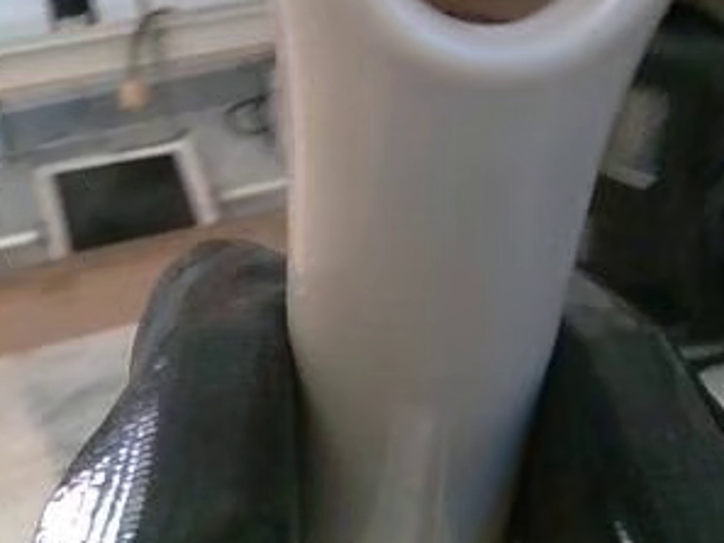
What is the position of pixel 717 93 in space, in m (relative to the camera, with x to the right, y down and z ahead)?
(0.367, -0.185, 1.033)

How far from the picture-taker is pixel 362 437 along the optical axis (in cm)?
7.6

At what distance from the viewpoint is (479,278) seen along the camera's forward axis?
6.6cm

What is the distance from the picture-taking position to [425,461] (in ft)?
0.253

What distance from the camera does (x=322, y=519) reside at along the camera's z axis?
0.083 metres

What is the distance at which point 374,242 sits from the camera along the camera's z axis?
6.4 cm

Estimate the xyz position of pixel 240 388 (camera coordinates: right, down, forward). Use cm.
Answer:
(-0.8, 0.8, 6.8)

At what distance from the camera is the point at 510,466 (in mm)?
79

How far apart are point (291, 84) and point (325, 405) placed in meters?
0.025

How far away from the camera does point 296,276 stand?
0.236 feet

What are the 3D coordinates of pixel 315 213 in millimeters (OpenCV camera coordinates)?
(-3, -4, 66)

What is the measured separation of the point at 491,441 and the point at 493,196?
0.023m

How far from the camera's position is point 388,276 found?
66 mm

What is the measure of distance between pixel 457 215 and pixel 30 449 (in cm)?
115.7

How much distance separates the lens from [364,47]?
2.28 inches

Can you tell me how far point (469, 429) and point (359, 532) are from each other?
0.048 ft
